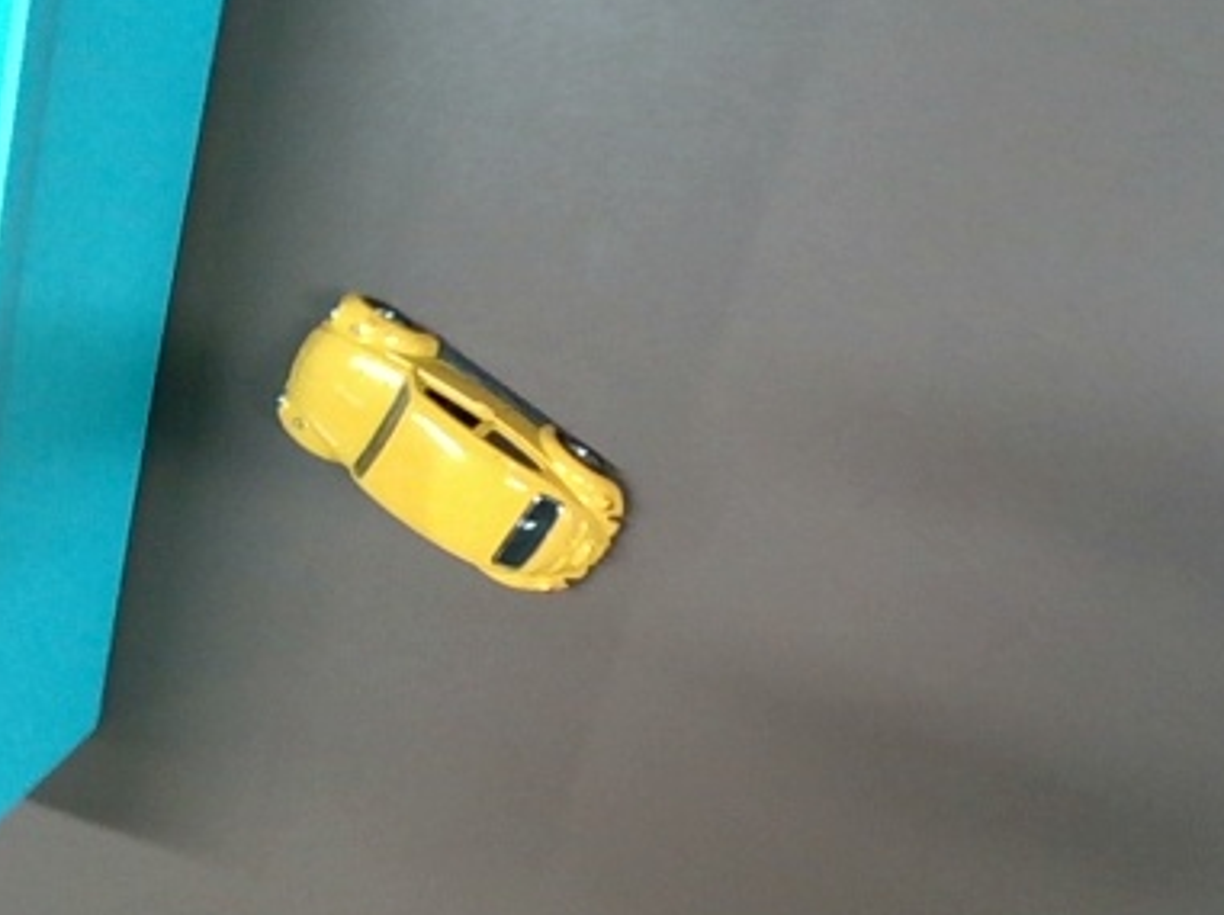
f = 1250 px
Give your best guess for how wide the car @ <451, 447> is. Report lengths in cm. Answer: 5.1 cm
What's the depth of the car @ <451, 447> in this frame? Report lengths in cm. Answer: 34.7 cm
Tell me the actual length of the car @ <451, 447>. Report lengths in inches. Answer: 4.1 in
